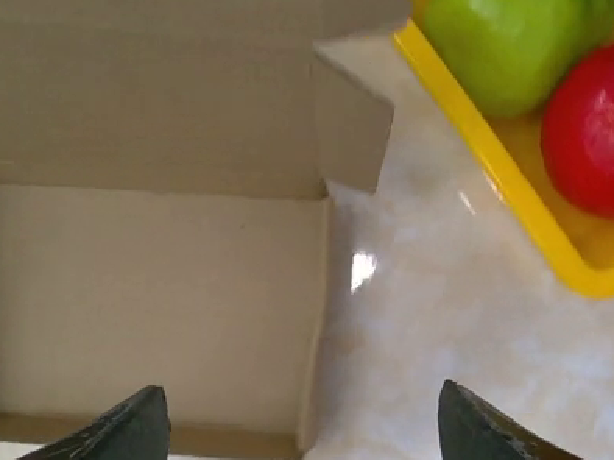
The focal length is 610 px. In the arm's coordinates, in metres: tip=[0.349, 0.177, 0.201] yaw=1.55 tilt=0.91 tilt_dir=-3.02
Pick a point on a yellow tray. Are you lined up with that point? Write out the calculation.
Yellow tray: pixel (602, 258)
Going straight down, the gripper lands at: (369, 363)
Gap right in the image ~ 0.108 m
Gap up in the image ~ 0.051 m
Image right, in the arm's axes = (cos(yaw), sin(yaw)) = (cos(1.55), sin(1.55)) = (0.021, 1.000)
Image up, in the arm's axes = (-sin(yaw), cos(yaw)) = (-1.000, 0.021)
Move = gap right * image right + gap up * image up = 0.108 * (0.021, 1.000) + 0.051 * (-1.000, 0.021) = (-0.049, 0.109) m
Goal = tip + move = (0.349, 0.177) + (-0.049, 0.109) = (0.300, 0.286) m
Length of the move = sqrt((-0.049)**2 + 0.109**2) = 0.120 m
Lined up (within 0.02 m)? 0.120 >= 0.02, so no
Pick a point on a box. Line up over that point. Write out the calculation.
Box: pixel (134, 114)
Going straight down, the gripper lands at: (369, 363)
Gap right in the image ~ -0.075 m
Gap up in the image ~ 0.095 m
Image right, in the arm's axes = (cos(yaw), sin(yaw)) = (cos(1.55), sin(1.55)) = (0.021, 1.000)
Image up, in the arm's axes = (-sin(yaw), cos(yaw)) = (-1.000, 0.021)
Move = gap right * image right + gap up * image up = -0.075 * (0.021, 1.000) + 0.095 * (-1.000, 0.021) = (-0.097, -0.073) m
Goal = tip + move = (0.349, 0.177) + (-0.097, -0.073) = (0.252, 0.104) m
Length of the move = sqrt((-0.097)**2 + (-0.073)**2) = 0.121 m
Already lined up (within 0.02 m)? 0.121 >= 0.02, so no
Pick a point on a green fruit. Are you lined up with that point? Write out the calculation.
Green fruit: pixel (515, 13)
Going straight down, the gripper lands at: (369, 363)
Gap right in the image ~ 0.065 m
Gap up in the image ~ 0.147 m
Image right, in the arm's axes = (cos(yaw), sin(yaw)) = (cos(1.55), sin(1.55)) = (0.021, 1.000)
Image up, in the arm's axes = (-sin(yaw), cos(yaw)) = (-1.000, 0.021)
Move = gap right * image right + gap up * image up = 0.065 * (0.021, 1.000) + 0.147 * (-1.000, 0.021) = (-0.146, 0.068) m
Goal = tip + move = (0.349, 0.177) + (-0.146, 0.068) = (0.203, 0.245) m
Length of the move = sqrt((-0.146)**2 + 0.068**2) = 0.161 m
Lined up (within 0.02 m)? 0.161 >= 0.02, so no
